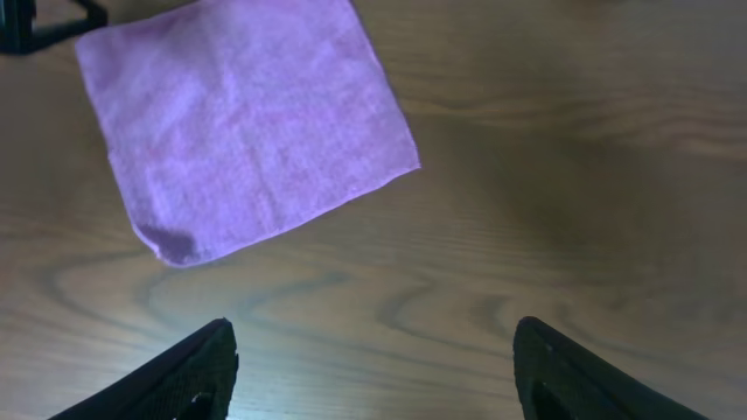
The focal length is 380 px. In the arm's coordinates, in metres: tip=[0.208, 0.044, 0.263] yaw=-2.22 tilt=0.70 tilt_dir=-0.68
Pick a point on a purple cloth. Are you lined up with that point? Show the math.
Purple cloth: at (252, 120)
Going straight down, the gripper lands at: (363, 322)
Error right in the picture ≈ -0.121 m
Error up in the picture ≈ 0.204 m
Picture right, in the arm's axes = (cos(yaw), sin(yaw)) = (cos(-2.22), sin(-2.22)) = (-0.605, -0.797)
Picture up, in the arm's axes = (-sin(yaw), cos(yaw)) = (0.797, -0.605)
Move = error right × picture right + error up × picture up = -0.121 × (-0.605, -0.797) + 0.204 × (0.797, -0.605) = (0.236, -0.027) m
Goal = tip + move = (0.208, 0.044) + (0.236, -0.027) = (0.444, 0.017) m
Length of the move = √(0.236² + (-0.027)²) = 0.238 m
Lined up (within 0.02 m)? 0.238 ≥ 0.02, so no
